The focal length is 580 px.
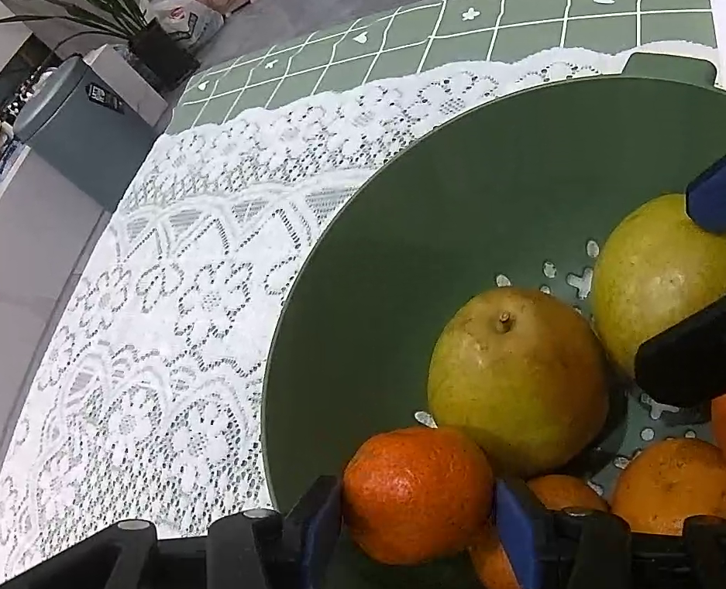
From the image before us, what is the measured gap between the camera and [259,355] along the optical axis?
0.297 meters

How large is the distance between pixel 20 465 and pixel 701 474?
0.452 meters

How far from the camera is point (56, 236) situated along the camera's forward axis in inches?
54.90

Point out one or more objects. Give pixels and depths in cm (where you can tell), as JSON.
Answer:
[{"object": "mandarin", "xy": [416, 494], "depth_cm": 13.2}, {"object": "lace cloth", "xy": [148, 330]}, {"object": "pear", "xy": [517, 381], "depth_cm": 15.2}, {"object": "green colander", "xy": [341, 298], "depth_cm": 19.8}]

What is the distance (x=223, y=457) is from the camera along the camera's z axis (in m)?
0.275

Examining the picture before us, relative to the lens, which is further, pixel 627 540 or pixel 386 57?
pixel 386 57

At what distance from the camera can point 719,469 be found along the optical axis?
130mm

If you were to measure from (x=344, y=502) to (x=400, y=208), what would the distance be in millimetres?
109

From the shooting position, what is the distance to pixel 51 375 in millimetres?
417

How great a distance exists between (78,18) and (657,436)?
1.914 metres

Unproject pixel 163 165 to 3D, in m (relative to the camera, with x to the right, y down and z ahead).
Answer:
(-0.179, -0.117, 0.486)

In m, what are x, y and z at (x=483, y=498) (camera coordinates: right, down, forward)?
(0.030, 0.051, 0.137)

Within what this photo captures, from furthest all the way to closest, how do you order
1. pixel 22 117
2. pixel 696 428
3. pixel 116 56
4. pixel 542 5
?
pixel 116 56 → pixel 22 117 → pixel 542 5 → pixel 696 428

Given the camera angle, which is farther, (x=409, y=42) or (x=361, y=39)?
(x=361, y=39)

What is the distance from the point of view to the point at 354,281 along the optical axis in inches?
7.92

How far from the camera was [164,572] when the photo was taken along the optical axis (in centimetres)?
8.8

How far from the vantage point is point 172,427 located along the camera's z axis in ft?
1.007

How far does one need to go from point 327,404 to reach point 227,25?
2.003m
